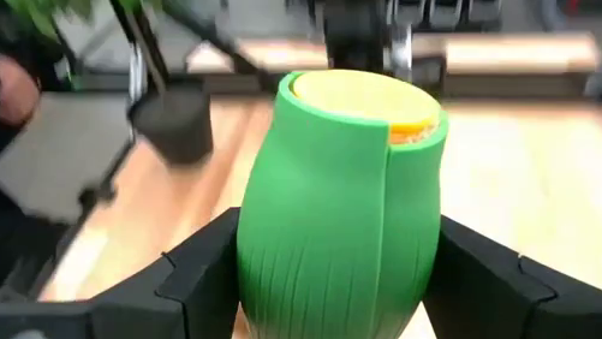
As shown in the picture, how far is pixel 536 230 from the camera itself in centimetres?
44.9

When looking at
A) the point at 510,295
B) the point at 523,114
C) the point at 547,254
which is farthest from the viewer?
the point at 523,114

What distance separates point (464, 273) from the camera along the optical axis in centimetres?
7.7

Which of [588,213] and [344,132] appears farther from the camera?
[588,213]

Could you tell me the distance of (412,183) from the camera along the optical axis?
0.228ft

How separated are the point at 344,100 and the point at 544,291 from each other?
44 mm

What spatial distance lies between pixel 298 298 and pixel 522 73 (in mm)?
656

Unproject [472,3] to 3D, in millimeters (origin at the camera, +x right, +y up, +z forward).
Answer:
(859, 833, 1919)

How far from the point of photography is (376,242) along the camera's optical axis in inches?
2.77

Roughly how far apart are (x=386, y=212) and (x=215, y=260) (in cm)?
3.3

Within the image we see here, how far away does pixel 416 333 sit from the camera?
1.290 feet

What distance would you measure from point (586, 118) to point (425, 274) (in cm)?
60.6

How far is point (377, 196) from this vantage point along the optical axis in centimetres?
6.7

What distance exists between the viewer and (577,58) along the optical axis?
61.6 centimetres

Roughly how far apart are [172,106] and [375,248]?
0.509 m

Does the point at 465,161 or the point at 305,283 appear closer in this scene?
the point at 305,283

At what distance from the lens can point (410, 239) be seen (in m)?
0.074

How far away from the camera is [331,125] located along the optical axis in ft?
0.211

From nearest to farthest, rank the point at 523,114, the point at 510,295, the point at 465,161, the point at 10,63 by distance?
the point at 510,295 → the point at 465,161 → the point at 523,114 → the point at 10,63

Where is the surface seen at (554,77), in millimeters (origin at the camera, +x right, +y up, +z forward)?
(385, 140, 590)

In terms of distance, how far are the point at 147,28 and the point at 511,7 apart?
7.441 feet

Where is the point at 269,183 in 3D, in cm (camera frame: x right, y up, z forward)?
(-0.6, -0.3, 7.5)

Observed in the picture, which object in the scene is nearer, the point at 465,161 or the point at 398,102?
the point at 398,102
